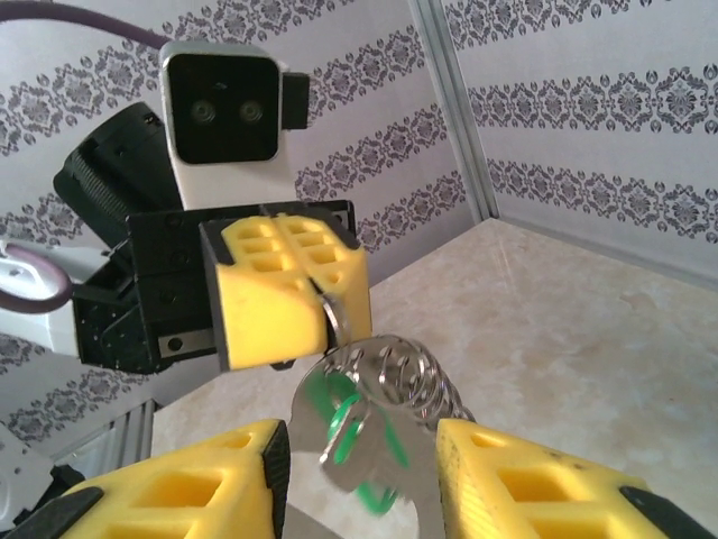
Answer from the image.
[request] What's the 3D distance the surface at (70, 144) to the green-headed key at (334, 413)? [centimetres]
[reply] ~67.6 centimetres
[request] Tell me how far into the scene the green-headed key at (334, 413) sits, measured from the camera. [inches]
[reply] ~4.9 inches
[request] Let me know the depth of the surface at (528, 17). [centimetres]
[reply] ~58.1 centimetres
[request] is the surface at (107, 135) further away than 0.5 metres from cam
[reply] no
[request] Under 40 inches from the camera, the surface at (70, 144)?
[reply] yes
